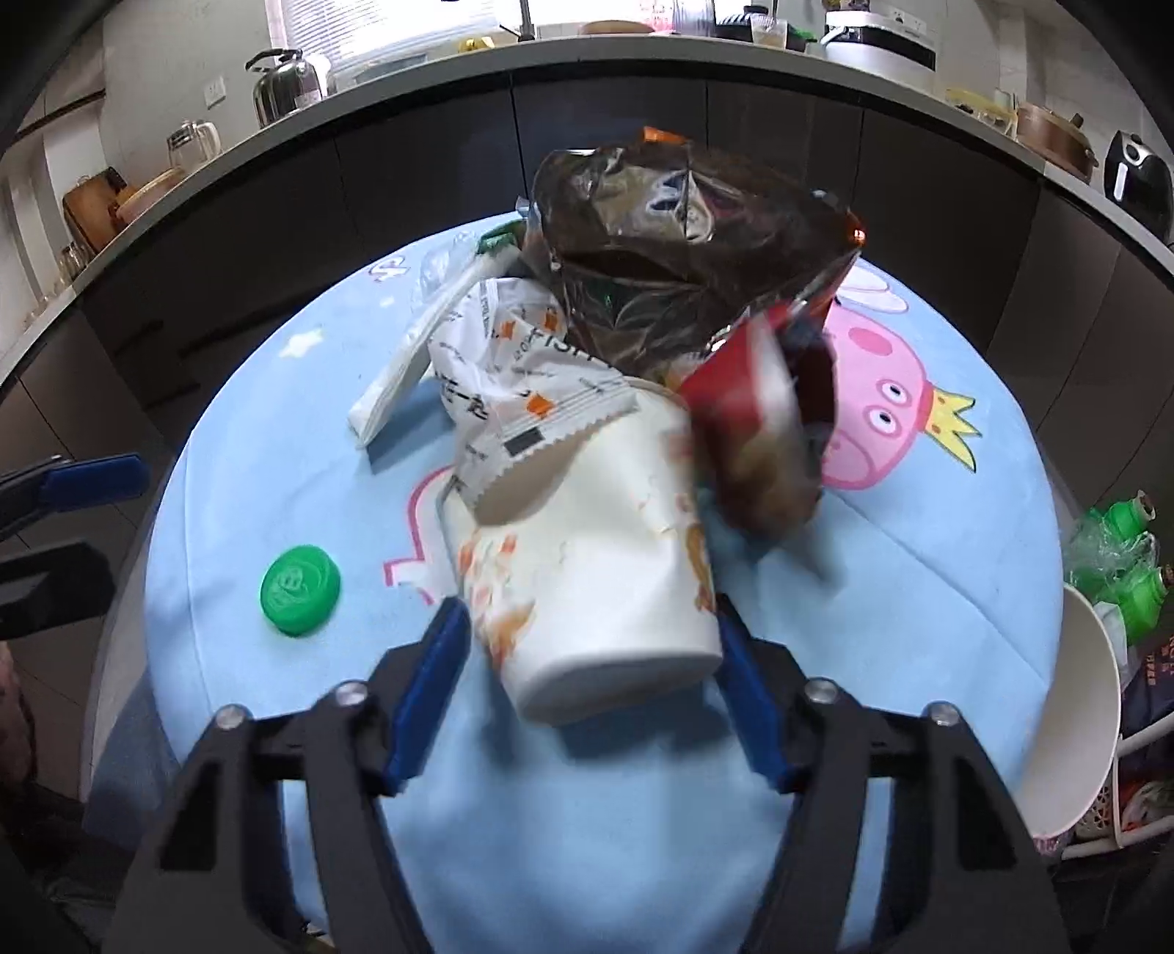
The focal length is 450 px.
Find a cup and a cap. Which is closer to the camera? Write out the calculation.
Cup: pixel (580, 558), depth ~ 10.1 cm
Cap: pixel (299, 588), depth ~ 14.2 cm
Depths: 10.1 < 14.2
Closer to the camera: cup
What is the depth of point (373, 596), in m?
0.149
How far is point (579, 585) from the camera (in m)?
0.096
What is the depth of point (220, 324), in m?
0.789
